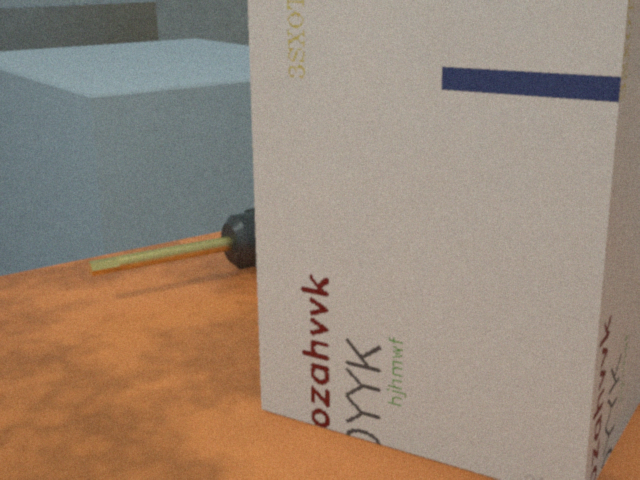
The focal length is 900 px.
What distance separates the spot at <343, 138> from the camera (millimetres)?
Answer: 207
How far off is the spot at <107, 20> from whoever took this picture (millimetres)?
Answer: 3064
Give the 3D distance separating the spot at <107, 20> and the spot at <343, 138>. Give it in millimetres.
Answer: 3037
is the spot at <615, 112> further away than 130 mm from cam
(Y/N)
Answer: Y
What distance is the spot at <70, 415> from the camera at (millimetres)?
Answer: 242
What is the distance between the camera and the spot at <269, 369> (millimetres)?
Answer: 237
